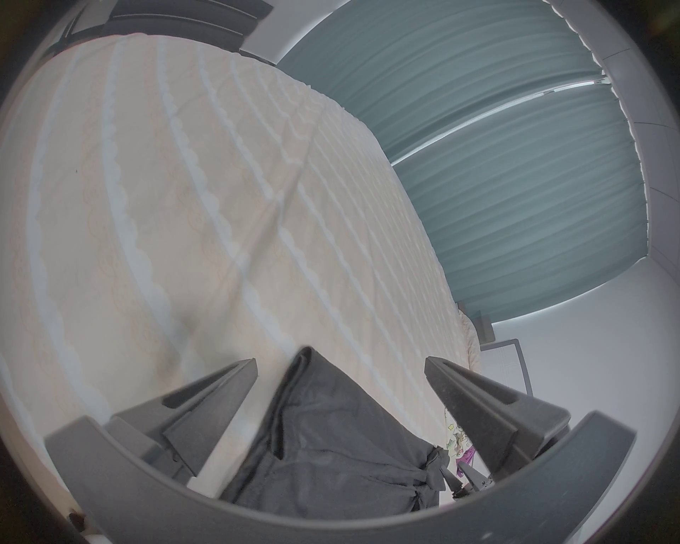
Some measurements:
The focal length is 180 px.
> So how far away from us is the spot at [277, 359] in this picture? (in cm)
15.1 centimeters.
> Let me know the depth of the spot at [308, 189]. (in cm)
27.2 centimeters.
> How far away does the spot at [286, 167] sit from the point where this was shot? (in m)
0.242 meters.
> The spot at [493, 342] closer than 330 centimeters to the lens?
Yep.
